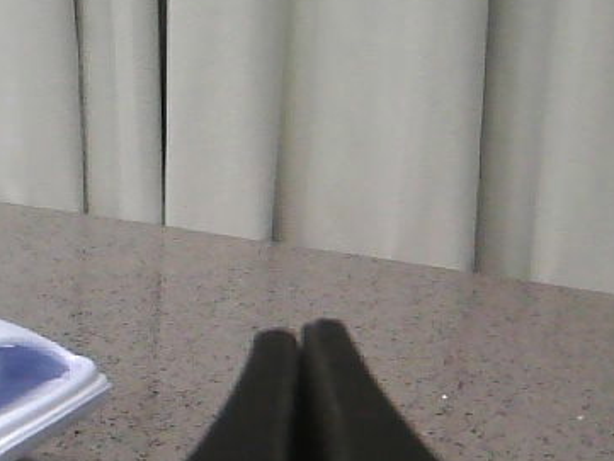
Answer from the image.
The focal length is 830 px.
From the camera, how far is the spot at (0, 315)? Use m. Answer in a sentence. The estimated depth of the spot at (0, 315) from the camera is 0.532 m.
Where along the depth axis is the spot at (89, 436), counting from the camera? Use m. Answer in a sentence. The spot at (89, 436) lies at roughly 0.416 m from the camera.
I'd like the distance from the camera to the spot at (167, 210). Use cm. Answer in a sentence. The camera is separated from the spot at (167, 210) by 71.6 cm.
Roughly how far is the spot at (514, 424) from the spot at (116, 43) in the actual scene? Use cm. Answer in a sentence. The spot at (116, 43) lies at a distance from the spot at (514, 424) of about 43.7 cm.
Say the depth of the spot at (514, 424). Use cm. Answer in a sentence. Along the camera's viewing axis, the spot at (514, 424) is 45.5 cm out.
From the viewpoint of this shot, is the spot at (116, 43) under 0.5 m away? no
